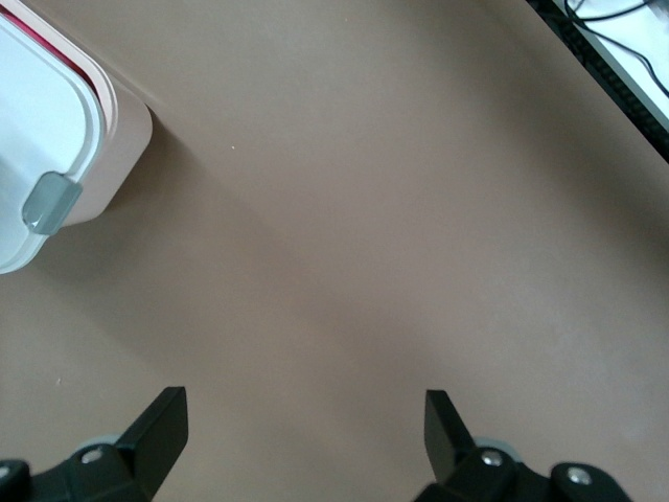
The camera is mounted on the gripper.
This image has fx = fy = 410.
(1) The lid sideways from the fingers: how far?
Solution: 10.5 inches to the left.
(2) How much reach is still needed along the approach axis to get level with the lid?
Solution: Roughly 9.8 inches.
